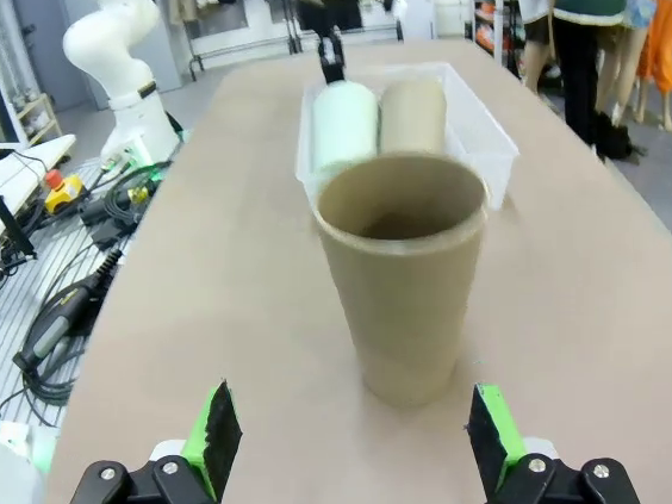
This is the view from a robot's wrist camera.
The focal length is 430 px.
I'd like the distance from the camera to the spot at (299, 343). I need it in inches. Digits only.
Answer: 13.4
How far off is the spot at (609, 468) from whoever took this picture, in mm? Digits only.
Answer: 76
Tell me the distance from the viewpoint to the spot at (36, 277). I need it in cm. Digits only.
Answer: 70.5
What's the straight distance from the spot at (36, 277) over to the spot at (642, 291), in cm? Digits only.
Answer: 94.4
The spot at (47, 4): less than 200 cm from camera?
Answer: no
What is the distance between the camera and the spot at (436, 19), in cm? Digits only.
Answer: 362.8
